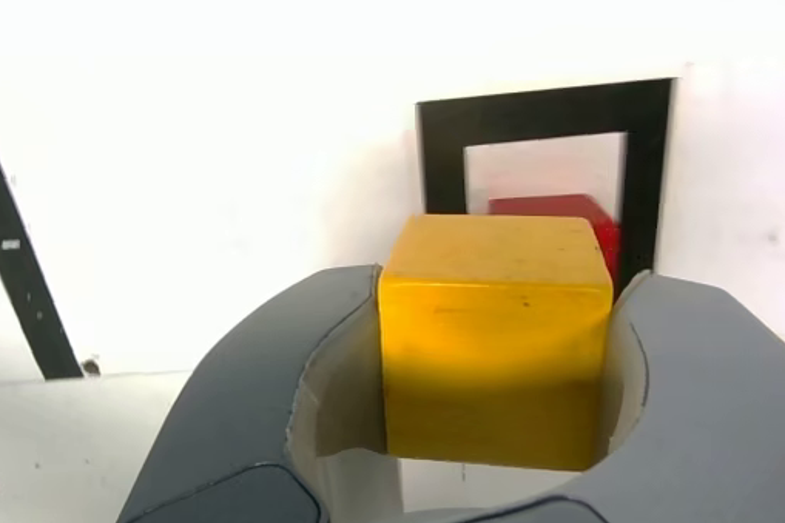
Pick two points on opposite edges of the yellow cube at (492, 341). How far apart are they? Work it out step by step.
Real size ≈ 5.1 cm
Edges: (487, 463), (498, 216)
Apparent size = sqrt((498 - 487)^2 + (463 - 216)^2) = 247 px
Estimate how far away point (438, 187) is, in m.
0.244
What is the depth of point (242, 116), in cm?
23.3
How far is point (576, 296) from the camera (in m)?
0.099
